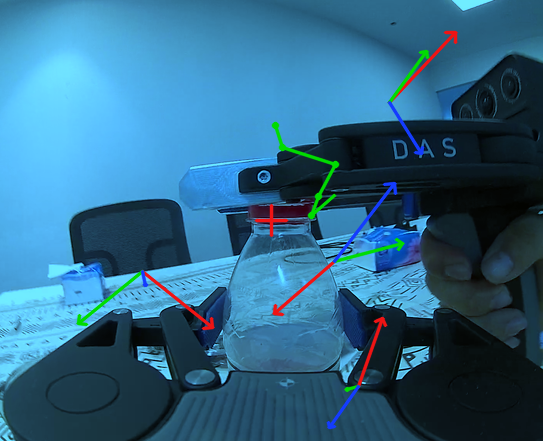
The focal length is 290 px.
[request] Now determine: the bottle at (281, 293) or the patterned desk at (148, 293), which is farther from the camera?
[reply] the patterned desk
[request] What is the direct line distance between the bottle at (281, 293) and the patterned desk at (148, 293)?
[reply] 0.61m
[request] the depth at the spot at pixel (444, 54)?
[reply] 2.87m
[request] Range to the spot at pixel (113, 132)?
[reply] 1.56m
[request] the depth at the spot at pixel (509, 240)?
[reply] 0.10m
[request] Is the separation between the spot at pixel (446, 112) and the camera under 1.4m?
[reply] no
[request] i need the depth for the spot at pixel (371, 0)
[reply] 2.11m
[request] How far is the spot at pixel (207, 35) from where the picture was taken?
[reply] 1.85m
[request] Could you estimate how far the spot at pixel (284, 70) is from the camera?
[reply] 2.13m
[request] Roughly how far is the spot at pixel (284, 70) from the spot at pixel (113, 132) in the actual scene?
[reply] 1.39m
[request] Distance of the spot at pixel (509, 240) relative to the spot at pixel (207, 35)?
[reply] 2.34m
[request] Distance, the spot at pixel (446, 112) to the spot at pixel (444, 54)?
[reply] 0.84m
